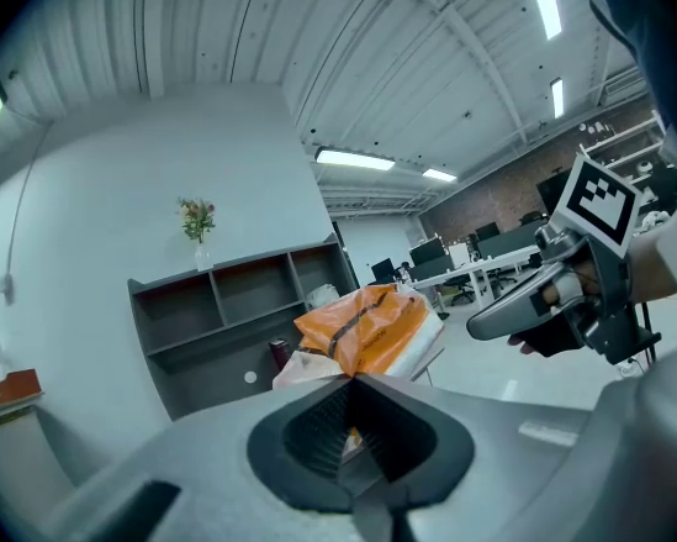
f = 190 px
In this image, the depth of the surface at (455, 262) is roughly 2.4 metres.
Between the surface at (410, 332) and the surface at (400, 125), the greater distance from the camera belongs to the surface at (400, 125).
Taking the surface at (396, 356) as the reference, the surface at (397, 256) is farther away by 4.5 metres.
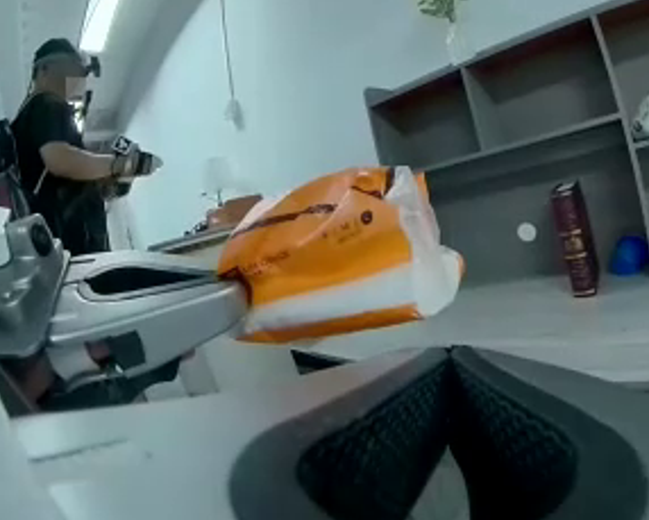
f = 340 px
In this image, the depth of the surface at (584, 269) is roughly 0.5 metres.
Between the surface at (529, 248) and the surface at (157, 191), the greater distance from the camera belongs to the surface at (157, 191).
